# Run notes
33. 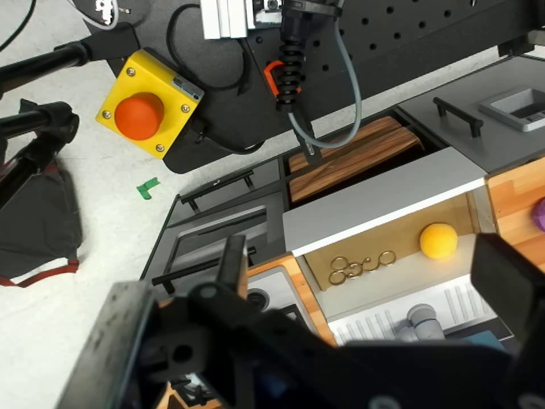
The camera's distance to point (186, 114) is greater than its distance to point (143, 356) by 31.9 cm.
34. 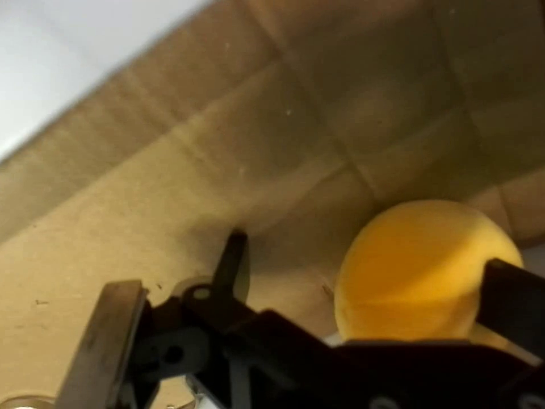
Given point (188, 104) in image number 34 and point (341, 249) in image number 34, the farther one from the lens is point (341, 249) in image number 34.
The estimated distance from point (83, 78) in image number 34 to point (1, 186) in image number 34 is 4.7 cm.
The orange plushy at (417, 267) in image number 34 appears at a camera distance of 12.4 cm.
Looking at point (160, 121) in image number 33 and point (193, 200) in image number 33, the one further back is point (193, 200) in image number 33.
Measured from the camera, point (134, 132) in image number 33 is 40.4 cm away.
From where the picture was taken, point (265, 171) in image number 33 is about 119.6 cm away.
